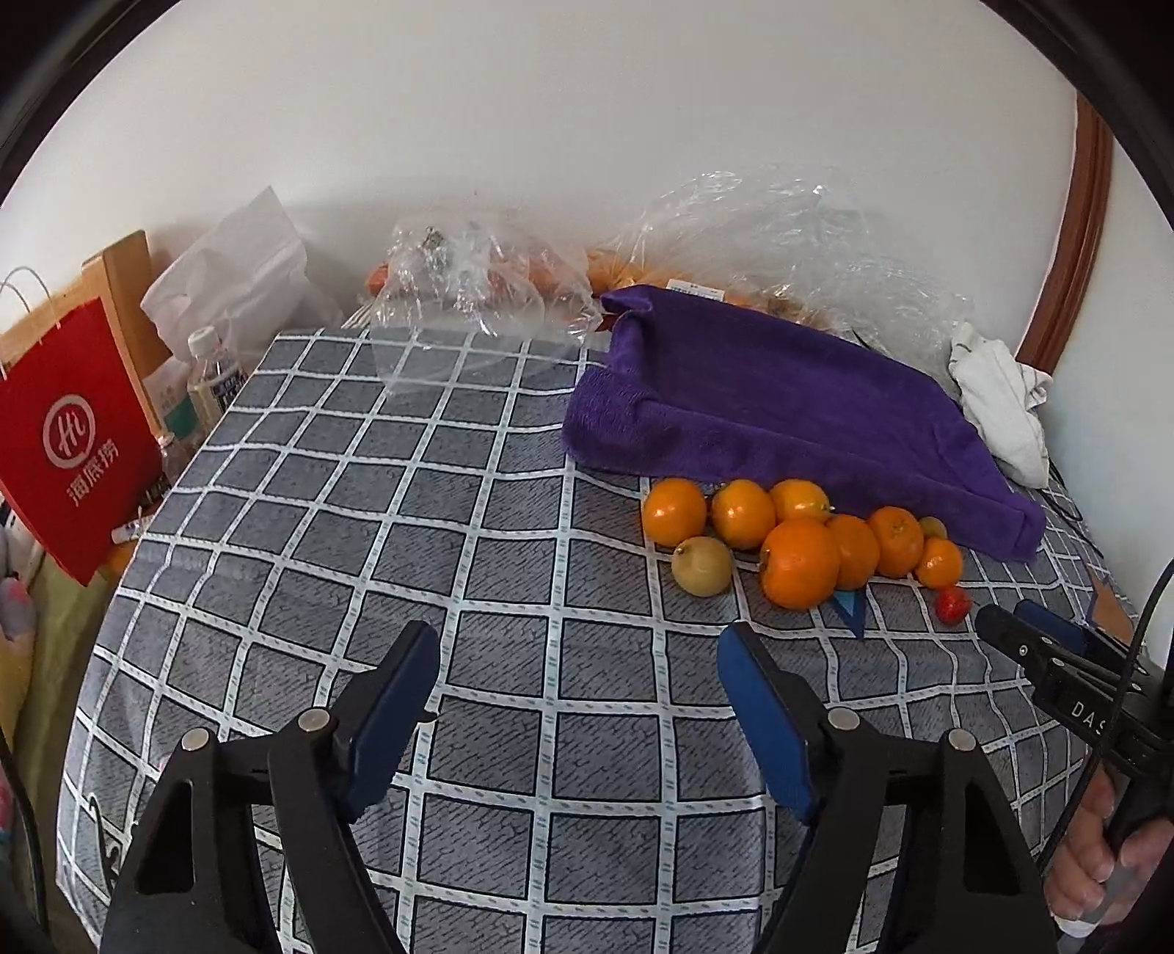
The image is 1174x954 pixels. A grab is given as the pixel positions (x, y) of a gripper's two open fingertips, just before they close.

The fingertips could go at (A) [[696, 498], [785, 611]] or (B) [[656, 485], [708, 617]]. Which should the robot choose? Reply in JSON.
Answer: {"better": "B", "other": "slips"}

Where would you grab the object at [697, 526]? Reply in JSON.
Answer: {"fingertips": [[649, 482], [722, 621]]}

